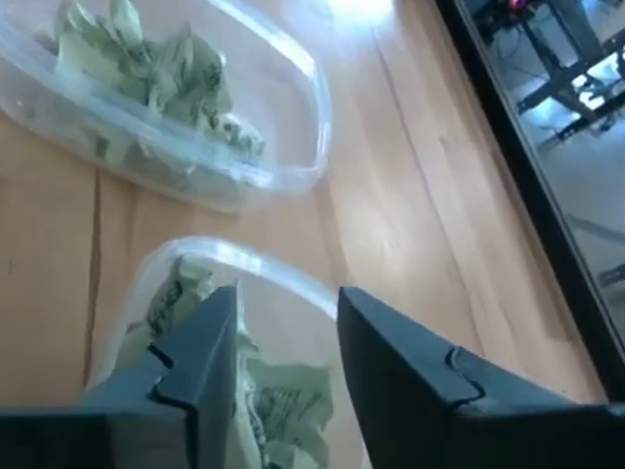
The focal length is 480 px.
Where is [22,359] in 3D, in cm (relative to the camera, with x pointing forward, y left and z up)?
(14.1, 9.1, -4.0)

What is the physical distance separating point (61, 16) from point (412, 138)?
258 millimetres

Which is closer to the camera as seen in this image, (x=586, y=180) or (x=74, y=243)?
(x=74, y=243)

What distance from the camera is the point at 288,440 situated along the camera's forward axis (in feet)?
0.447

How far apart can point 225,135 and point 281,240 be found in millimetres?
57

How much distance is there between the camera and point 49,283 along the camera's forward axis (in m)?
0.157

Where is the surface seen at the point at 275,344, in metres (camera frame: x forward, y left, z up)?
(0.155, 0.012, -0.035)

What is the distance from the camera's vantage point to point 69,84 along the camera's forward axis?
150 millimetres

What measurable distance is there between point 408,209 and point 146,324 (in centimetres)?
22.5

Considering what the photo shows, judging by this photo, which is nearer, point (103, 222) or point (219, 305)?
point (219, 305)

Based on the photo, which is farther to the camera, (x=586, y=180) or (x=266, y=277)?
(x=586, y=180)

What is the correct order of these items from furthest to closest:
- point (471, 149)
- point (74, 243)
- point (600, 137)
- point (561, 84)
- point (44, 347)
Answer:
point (600, 137)
point (561, 84)
point (471, 149)
point (74, 243)
point (44, 347)

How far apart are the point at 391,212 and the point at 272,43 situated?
4.98 inches

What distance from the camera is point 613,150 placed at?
364.6 cm

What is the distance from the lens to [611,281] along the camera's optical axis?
281.9 cm

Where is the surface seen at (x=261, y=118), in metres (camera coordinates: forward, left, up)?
(0.258, 0.028, 0.063)

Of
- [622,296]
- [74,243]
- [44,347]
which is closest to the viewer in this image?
[44,347]

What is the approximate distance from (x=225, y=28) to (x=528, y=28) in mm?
3681

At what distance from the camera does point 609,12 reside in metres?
3.049

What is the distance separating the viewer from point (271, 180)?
188 mm

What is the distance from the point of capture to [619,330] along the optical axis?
380 mm

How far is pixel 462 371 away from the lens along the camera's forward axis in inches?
2.87

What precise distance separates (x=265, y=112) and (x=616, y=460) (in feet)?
0.785
